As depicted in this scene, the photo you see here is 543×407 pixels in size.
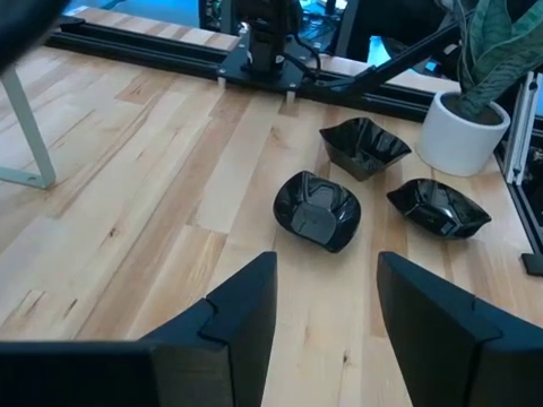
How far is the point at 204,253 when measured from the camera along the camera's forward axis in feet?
1.114

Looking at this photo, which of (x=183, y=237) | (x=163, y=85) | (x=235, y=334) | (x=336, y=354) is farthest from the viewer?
(x=163, y=85)

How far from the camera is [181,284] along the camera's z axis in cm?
31.5

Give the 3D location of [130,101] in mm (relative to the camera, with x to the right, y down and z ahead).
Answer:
(-192, -141, 518)

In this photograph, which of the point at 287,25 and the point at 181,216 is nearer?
the point at 181,216

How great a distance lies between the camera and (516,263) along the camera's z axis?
36.1 cm

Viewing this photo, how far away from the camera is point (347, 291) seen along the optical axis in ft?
1.059

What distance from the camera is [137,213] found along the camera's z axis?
0.369m

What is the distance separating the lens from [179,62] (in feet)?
1.920

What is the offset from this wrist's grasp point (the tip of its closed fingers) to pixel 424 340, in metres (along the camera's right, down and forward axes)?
(0.014, 0.009, -0.034)

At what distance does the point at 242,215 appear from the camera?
380 millimetres

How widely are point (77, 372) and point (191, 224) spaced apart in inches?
13.12

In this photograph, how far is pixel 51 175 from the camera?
0.381m

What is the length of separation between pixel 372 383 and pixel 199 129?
36.0 centimetres

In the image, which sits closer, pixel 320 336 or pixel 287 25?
pixel 320 336

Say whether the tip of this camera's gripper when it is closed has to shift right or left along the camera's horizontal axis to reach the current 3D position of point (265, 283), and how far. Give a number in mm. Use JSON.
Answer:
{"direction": "left", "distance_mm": 19}

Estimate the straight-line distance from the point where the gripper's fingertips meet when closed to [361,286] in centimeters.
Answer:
23.5

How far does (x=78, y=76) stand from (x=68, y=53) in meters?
0.083

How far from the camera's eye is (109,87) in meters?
0.537

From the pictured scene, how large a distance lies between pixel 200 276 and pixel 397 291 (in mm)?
255

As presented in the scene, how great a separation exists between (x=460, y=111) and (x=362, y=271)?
258mm

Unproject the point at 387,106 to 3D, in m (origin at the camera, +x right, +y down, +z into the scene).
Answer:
(0.179, -0.149, 0.553)

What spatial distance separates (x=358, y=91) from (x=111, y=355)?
57.6 cm

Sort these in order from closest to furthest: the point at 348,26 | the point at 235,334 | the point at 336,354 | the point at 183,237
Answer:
the point at 235,334
the point at 336,354
the point at 183,237
the point at 348,26

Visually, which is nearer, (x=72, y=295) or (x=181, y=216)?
(x=72, y=295)

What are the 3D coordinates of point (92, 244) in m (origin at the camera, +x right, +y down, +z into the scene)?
(-0.159, 0.037, 0.337)

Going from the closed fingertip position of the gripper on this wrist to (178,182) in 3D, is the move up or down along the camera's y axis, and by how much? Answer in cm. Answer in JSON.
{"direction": "up", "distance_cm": 4.3}
